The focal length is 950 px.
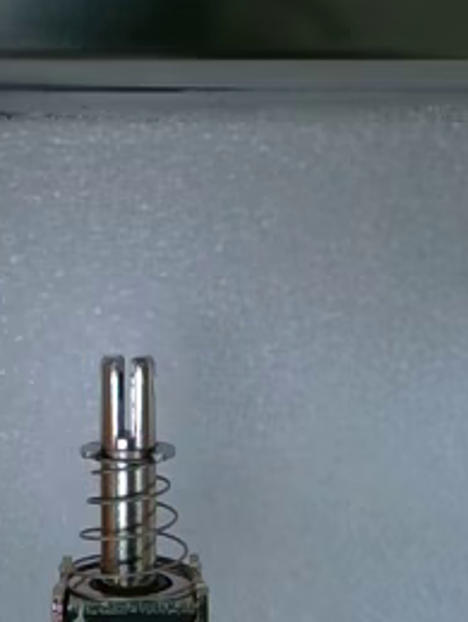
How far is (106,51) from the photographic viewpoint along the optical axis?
3.26 inches

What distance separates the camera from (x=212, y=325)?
0.12 meters

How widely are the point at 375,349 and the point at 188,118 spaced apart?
39 millimetres

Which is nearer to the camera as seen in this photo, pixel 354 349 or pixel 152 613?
pixel 152 613

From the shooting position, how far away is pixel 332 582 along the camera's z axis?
138 mm

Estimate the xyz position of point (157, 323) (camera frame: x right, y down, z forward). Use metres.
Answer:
(-0.010, 0.001, 0.121)

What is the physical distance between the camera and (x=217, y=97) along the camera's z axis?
11.2 cm

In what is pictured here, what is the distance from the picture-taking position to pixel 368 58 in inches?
3.38

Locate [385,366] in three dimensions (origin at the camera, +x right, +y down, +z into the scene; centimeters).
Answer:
(2.0, 0.7, 12.7)

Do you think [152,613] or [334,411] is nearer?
[152,613]

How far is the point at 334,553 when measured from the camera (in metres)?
0.14

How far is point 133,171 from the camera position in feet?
0.37

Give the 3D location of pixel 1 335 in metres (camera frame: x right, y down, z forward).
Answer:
(-0.030, 0.003, 0.118)

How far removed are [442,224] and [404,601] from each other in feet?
0.18

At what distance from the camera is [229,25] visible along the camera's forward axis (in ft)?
0.27

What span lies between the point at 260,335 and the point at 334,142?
0.03m

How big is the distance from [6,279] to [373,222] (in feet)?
0.15

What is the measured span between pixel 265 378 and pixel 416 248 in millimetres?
26

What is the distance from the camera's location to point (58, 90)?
107mm

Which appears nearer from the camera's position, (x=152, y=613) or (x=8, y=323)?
(x=152, y=613)

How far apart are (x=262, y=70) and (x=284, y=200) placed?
31 millimetres
